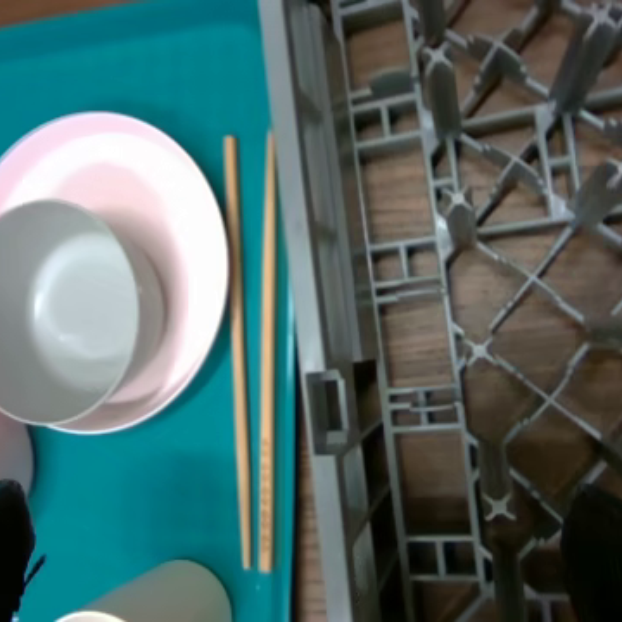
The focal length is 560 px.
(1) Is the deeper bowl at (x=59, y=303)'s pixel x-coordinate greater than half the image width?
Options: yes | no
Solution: no
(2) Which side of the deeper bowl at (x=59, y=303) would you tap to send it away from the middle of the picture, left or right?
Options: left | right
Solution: right
